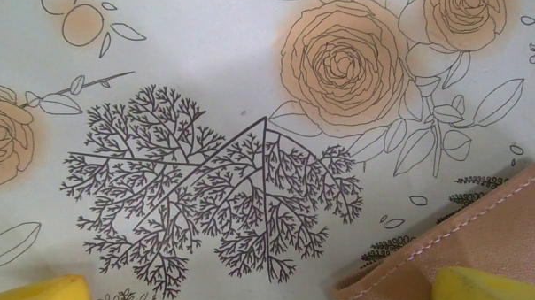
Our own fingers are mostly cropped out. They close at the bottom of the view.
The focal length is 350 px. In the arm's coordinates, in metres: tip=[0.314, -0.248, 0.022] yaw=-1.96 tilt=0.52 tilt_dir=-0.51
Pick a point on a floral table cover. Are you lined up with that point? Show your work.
Floral table cover: pixel (211, 131)
Where the gripper would land: (259, 281)
Gap right in the image ≈ -0.013 m
Gap up in the image ≈ 0.043 m
Image right, in the arm's axes = (cos(yaw), sin(yaw)) = (cos(-1.96), sin(-1.96)) = (-0.379, -0.925)
Image up, in the arm's axes = (-sin(yaw), cos(yaw)) = (0.925, -0.379)
Move = gap right × image right + gap up × image up = -0.013 × (-0.379, -0.925) + 0.043 × (0.925, -0.379) = (0.045, -0.004) m
New position = tip + move = (0.314, -0.248) + (0.045, -0.004) = (0.359, -0.252) m
Distance to move = √(0.045² + (-0.004)²) = 0.045 m
Lined up (within 0.02 m)? 0.045 ≥ 0.02, so no
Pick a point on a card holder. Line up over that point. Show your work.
Card holder: pixel (384, 299)
Where the gripper would land: (259, 281)
Gap right in the image ≈ 0.033 m
Gap up in the image ≈ -0.004 m
Image right, in the arm's axes = (cos(yaw), sin(yaw)) = (cos(-1.96), sin(-1.96)) = (-0.379, -0.925)
Image up, in the arm's axes = (-sin(yaw), cos(yaw)) = (0.925, -0.379)
Move = gap right × image right + gap up × image up = 0.033 × (-0.379, -0.925) + (-0.004) × (0.925, -0.379) = (-0.016, -0.029) m
New position = tip + move = (0.314, -0.248) + (-0.016, -0.029) = (0.298, -0.277) m
Distance to move = √((-0.016)² + (-0.029)²) = 0.033 m
Lined up before the move (within 0.02 m)? 0.033 ≥ 0.02, so no
